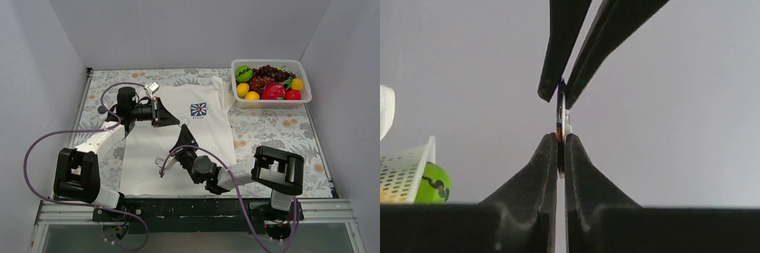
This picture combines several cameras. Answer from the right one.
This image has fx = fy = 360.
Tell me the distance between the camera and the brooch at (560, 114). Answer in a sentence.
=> The brooch at (560, 114) appears at a camera distance of 5.6 inches.
